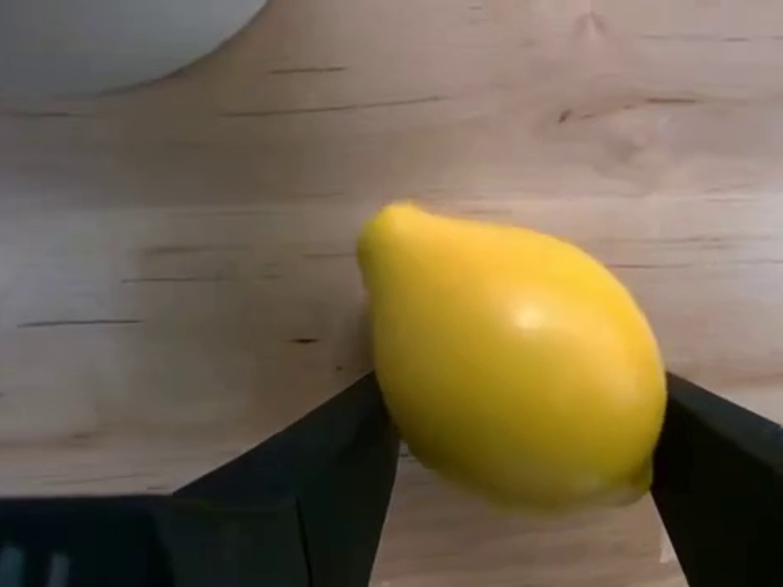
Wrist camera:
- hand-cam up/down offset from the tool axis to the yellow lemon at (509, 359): Up 23 mm
